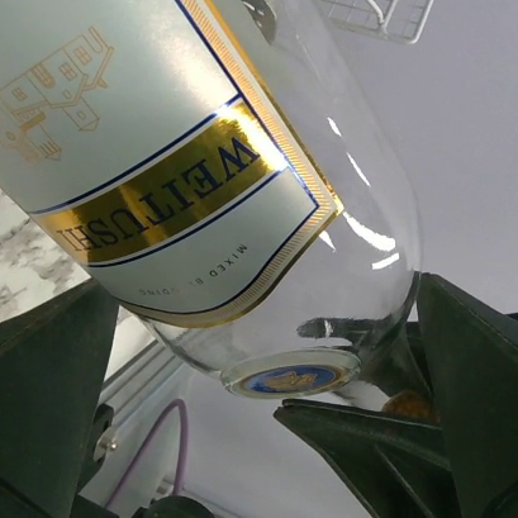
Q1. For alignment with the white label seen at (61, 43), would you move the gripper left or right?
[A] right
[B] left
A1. B

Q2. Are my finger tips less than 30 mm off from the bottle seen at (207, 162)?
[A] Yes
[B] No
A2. B

